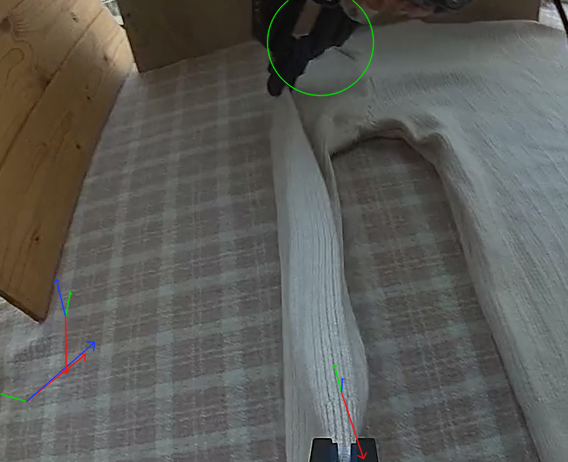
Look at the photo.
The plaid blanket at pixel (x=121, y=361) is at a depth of 325 mm.
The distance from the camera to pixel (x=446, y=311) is 309 mm.
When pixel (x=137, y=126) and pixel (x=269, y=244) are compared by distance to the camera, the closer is pixel (x=269, y=244).
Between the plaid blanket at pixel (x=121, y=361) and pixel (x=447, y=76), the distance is 435 mm.
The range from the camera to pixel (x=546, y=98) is 452 mm.
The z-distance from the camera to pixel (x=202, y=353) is 318 mm.
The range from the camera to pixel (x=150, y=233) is 402 mm.
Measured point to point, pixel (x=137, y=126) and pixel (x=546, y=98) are 451 mm apart.
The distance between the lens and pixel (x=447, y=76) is 492 mm.
